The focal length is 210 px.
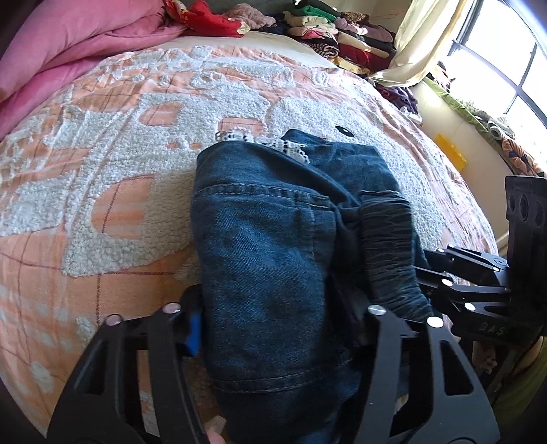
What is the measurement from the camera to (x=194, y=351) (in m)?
0.062

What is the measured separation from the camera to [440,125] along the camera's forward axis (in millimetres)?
1151

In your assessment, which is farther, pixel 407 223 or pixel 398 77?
pixel 398 77

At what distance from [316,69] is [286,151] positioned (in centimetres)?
57.3

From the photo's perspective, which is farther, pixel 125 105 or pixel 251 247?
pixel 125 105

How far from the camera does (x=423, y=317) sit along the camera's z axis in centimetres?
7.8

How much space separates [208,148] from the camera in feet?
0.408

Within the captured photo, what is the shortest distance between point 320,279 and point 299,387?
0.049m

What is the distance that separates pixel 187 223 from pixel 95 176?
9.9 centimetres

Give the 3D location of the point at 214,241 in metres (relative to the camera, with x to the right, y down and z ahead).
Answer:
(-0.026, 0.010, 0.090)

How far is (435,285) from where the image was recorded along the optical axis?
103mm

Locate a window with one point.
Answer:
(506, 79)

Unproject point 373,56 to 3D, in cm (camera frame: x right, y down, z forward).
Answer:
(83.6, -133.6, 120.3)

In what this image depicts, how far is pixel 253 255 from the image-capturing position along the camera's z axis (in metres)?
0.088

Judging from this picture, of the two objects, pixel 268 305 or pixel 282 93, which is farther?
pixel 282 93

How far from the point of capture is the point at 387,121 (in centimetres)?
36.6

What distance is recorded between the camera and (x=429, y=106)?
1.192 m

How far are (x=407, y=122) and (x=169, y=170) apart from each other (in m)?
0.560

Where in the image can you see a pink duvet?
(68,44)
